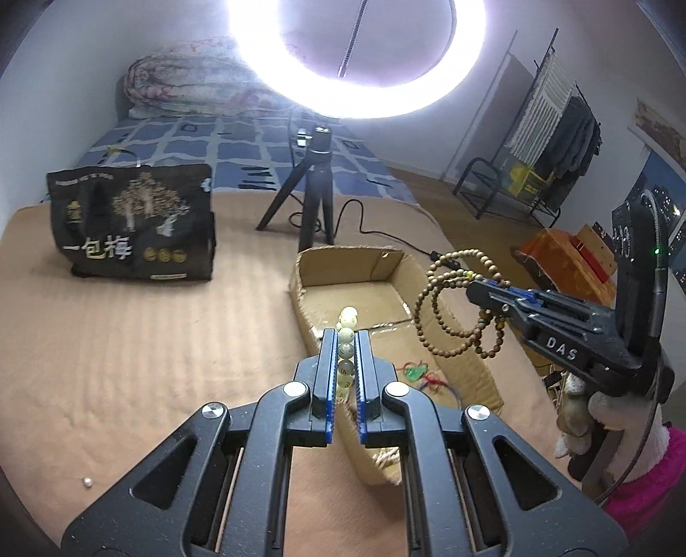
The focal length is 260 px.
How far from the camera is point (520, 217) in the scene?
2.317m

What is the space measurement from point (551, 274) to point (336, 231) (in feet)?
5.127

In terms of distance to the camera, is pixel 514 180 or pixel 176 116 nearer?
pixel 176 116

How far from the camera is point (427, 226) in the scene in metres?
0.602

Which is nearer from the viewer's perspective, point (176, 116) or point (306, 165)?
point (306, 165)

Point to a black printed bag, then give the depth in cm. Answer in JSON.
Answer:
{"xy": [133, 223], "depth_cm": 22.5}

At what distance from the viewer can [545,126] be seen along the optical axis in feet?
4.496

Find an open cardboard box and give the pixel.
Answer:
[300, 274]

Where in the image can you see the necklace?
(446, 309)

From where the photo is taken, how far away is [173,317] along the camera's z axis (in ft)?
0.832

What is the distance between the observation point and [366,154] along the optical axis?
35.37 inches

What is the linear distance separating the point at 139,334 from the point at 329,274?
25.2 centimetres

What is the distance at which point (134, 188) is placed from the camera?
20.2 cm

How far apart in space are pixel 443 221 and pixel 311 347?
4.648 ft

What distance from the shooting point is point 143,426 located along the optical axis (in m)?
0.161

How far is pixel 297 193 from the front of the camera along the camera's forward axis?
516 mm

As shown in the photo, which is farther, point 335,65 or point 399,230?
point 399,230

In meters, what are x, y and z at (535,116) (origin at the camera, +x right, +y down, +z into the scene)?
(1.389, -1.117, 1.291)

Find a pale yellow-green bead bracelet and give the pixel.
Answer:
(347, 332)

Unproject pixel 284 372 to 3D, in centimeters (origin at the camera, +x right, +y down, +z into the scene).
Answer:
(-6.3, 10.7, 26.0)

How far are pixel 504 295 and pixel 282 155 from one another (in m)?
0.671

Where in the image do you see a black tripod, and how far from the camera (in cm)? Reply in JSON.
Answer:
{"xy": [315, 189], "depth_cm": 30.6}

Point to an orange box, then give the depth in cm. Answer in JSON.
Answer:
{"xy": [566, 262], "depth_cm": 118.2}
